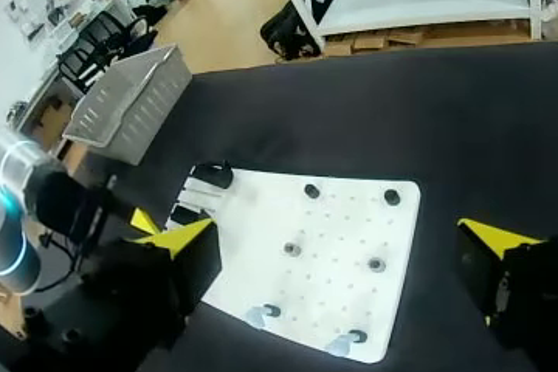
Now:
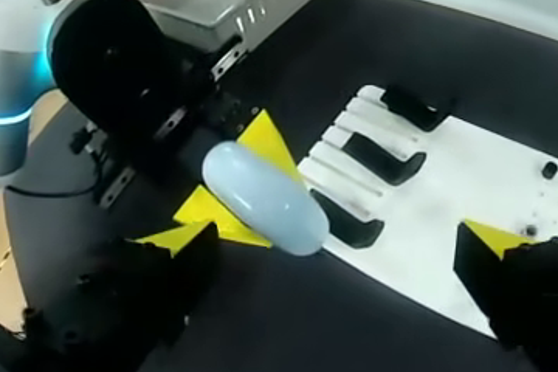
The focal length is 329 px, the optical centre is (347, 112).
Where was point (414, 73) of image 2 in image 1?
[234, 137]
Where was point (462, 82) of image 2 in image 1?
[265, 132]
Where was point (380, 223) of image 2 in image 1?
hidden
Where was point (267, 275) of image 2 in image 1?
hidden
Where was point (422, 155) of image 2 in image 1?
[206, 205]
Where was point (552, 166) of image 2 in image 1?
[316, 184]
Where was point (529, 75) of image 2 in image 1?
[321, 102]
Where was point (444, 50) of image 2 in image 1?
[257, 108]
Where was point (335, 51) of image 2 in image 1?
[189, 137]
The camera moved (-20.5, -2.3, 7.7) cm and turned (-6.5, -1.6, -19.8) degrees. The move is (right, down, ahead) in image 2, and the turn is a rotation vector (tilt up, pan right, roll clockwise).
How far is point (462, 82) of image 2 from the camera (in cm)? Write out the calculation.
Match in image 1: (265, 132)
Lens distortion: too large to triangulate
Depth by eye ≈ 32.4 cm
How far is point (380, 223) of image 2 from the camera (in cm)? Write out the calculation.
Match in image 1: hidden, so can't triangulate
Depth by eye ≈ 20.8 cm
